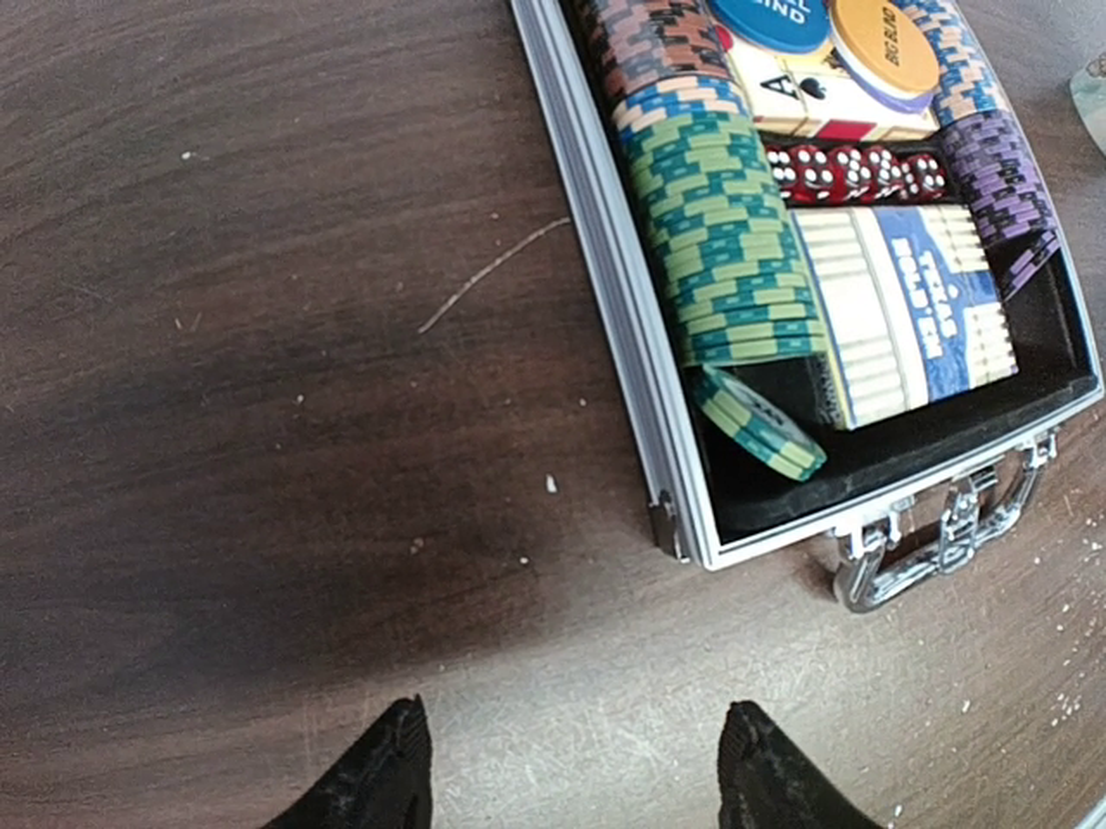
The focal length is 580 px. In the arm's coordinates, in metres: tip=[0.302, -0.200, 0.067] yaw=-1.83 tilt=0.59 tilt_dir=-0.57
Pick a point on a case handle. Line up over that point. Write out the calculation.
Case handle: at (866, 586)
Going straight down, the gripper lands at: (528, 654)
Gap right in the picture ≈ 0.098 m
Gap up in the picture ≈ 0.016 m
Picture right, in the arm's axes = (cos(yaw), sin(yaw)) = (cos(-1.83), sin(-1.83)) = (-0.256, -0.967)
Picture up, in the arm's axes = (-sin(yaw), cos(yaw)) = (0.967, -0.256)
Move = gap right · picture right + gap up · picture up = 0.098 · (-0.256, -0.967) + 0.016 · (0.967, -0.256) = (-0.010, -0.099) m
Goal = tip + move = (0.302, -0.200) + (-0.010, -0.099) = (0.292, -0.299) m
Length of the move = √((-0.010)² + (-0.099)²) = 0.100 m
Already lined up (within 0.02 m)? 0.100 ≥ 0.02, so no
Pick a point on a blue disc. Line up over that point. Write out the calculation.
Blue disc: at (792, 26)
Going straight down, the gripper lands at: (528, 654)
Gap right in the picture ≈ 0.077 m
Gap up in the picture ≈ 0.193 m
Picture right, in the arm's axes = (cos(yaw), sin(yaw)) = (cos(-1.83), sin(-1.83)) = (-0.256, -0.967)
Picture up, in the arm's axes = (-sin(yaw), cos(yaw)) = (0.967, -0.256)
Move = gap right · picture right + gap up · picture up = 0.077 · (-0.256, -0.967) + 0.193 · (0.967, -0.256) = (0.167, -0.124) m
Goal = tip + move = (0.302, -0.200) + (0.167, -0.124) = (0.469, -0.324) m
Length of the move = √(0.167² + (-0.124)²) = 0.208 m
Already lined up (within 0.02 m)? 0.208 ≥ 0.02, so no
